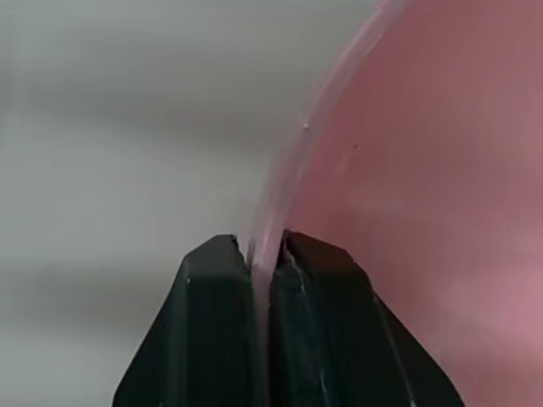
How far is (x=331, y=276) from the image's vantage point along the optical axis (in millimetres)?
76

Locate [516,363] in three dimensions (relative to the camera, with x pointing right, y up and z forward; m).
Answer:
(0.050, -0.033, 0.137)

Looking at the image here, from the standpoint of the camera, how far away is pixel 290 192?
0.084 m

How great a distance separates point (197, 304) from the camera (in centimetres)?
7.1

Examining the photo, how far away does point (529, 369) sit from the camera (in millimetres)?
138

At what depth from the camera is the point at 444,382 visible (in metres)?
0.070

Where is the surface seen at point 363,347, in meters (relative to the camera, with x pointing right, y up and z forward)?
(0.010, -0.015, 0.068)

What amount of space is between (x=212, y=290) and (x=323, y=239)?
0.039 metres

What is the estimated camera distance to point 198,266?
76 mm

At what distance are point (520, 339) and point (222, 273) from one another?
86 millimetres

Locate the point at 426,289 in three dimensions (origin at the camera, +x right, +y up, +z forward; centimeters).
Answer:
(3.0, -1.7, 12.7)

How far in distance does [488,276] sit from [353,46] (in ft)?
0.219

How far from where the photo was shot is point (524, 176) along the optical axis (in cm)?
13.1

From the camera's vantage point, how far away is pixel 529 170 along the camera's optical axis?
0.130 meters

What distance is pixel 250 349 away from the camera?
2.65 inches
